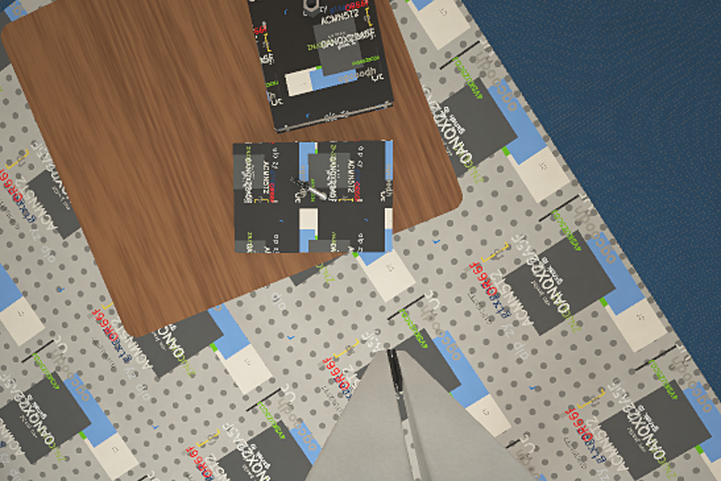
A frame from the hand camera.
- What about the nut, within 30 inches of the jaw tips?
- Yes.
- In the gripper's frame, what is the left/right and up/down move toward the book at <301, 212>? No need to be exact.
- 3 inches to the left; 1 inch up.
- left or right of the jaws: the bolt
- Left.
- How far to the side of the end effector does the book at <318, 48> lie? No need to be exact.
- 2 inches to the left.
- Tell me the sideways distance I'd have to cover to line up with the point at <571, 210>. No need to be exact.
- 9 inches to the right.
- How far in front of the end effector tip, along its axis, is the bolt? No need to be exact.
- Roughly 11 inches.
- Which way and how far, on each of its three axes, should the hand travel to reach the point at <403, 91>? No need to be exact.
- 2 inches to the right; 6 inches up; 13 inches forward.
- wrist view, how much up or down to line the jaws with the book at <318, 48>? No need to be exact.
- 7 inches up.
